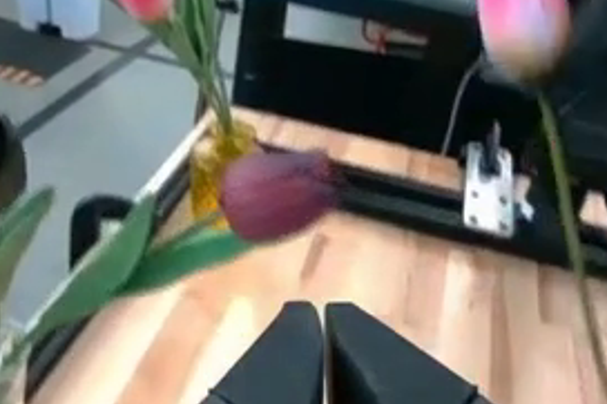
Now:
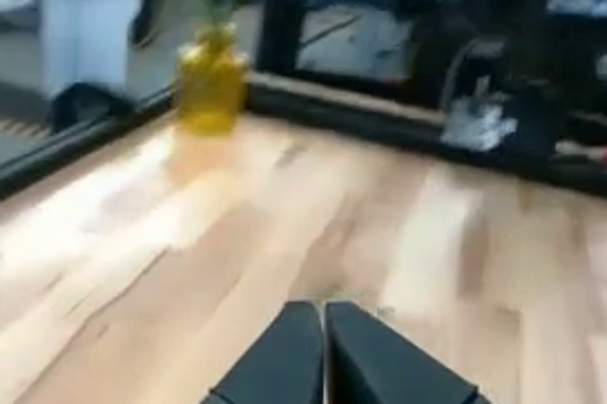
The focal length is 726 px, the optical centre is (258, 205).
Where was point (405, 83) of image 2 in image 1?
[410, 96]
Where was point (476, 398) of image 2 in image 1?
on the gripper
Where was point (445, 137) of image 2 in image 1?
[464, 219]
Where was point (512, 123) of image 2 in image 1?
[531, 201]
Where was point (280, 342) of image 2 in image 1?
on the gripper
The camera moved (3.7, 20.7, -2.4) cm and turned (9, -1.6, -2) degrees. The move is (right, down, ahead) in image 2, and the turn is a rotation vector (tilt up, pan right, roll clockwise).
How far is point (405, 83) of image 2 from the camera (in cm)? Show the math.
In image 1: (410, 96)
Lens distortion: small
With the camera's turn undone = (410, 96) rotated by (-9, 1.6, 2) degrees = (431, 216)
Shift in y = 216 − 83 = 133 px
Pixels from centre = 216 − 205 = 11 px
Depth = (focal length × move down − pixels from centre × move ahead) ÷ shift = (726 × 20.7 − 11 × (-2.4)) ÷ 133 = (15028.2 − (-26.4)) ÷ 133 = 15054.6 ÷ 133 = 113.2 cm
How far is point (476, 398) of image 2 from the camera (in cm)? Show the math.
In image 1: it moves with the camera, so can't triangulate
Depth by eye ≈ 7.4 cm
